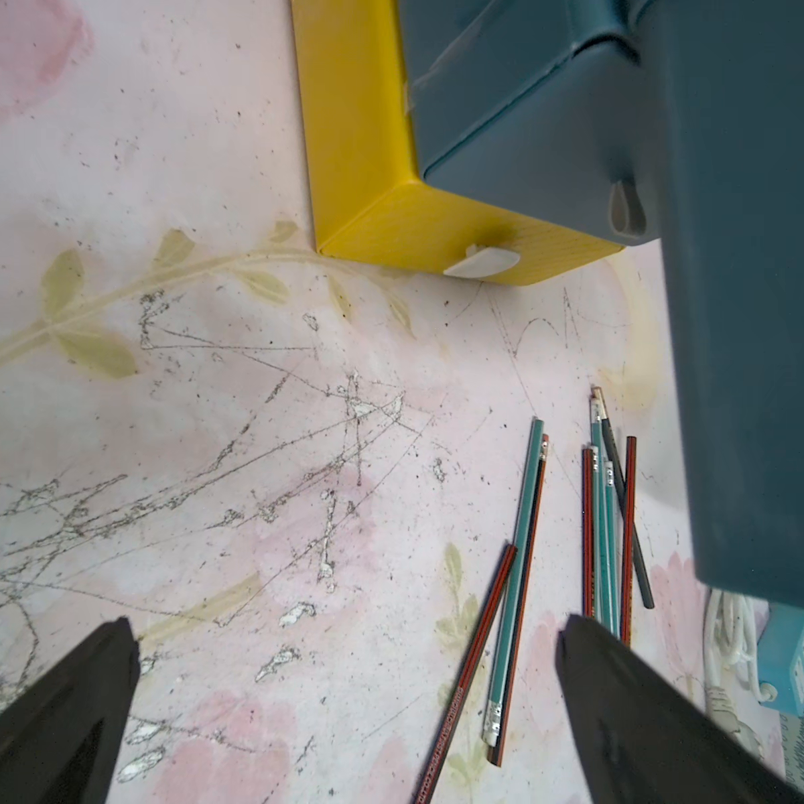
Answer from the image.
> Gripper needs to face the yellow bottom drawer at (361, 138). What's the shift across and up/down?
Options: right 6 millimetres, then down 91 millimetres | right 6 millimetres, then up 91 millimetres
right 6 millimetres, then up 91 millimetres
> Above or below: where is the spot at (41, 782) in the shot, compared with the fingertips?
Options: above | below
below
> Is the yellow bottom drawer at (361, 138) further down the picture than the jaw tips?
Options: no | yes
no
